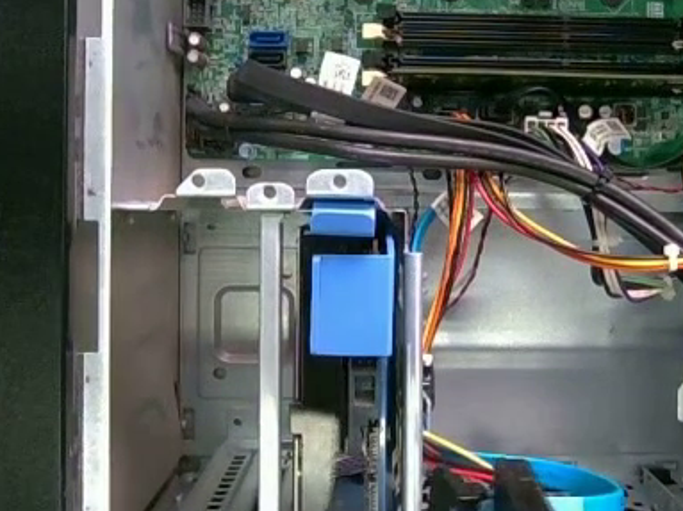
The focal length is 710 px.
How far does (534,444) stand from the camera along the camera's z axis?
338 millimetres

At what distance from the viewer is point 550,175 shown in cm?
25.6

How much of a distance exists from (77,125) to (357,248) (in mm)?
75

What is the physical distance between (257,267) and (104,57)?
0.578 feet

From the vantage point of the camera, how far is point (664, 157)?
0.312 m

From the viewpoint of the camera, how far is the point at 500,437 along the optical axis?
338mm

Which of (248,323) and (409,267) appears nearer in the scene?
(409,267)

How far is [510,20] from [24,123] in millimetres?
216

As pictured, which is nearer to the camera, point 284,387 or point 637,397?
point 284,387

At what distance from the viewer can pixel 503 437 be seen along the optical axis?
338 mm

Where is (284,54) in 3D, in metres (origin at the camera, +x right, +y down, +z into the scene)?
(-0.025, -0.090, 0.312)

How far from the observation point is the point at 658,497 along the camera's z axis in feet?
1.013

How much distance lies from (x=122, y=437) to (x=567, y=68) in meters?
0.233

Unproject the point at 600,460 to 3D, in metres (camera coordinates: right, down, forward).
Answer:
(0.125, 0.099, 0.338)

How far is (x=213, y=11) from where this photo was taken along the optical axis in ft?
1.034

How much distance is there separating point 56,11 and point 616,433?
0.300 m

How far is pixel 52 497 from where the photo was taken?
17.2 centimetres

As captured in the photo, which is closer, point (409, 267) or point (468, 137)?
point (409, 267)

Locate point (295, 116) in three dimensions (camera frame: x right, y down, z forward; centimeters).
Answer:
(-1.7, -5.1, 25.8)

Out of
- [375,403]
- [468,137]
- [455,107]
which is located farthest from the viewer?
[455,107]

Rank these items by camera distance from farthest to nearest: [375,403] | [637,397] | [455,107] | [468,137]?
[637,397], [455,107], [468,137], [375,403]

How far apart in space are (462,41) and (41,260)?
0.673 ft

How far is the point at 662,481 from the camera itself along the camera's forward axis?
327 mm
